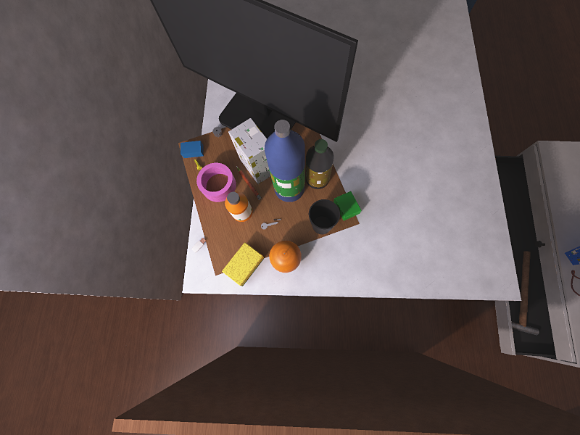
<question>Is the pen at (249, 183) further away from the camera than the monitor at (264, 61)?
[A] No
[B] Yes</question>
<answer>B</answer>
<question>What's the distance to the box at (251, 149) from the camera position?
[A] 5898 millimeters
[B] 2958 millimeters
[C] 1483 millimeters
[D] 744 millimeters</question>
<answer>D</answer>
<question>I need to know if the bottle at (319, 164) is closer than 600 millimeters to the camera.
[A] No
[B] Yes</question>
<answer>A</answer>
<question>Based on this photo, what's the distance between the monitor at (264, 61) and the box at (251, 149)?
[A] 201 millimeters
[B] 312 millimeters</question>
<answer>A</answer>
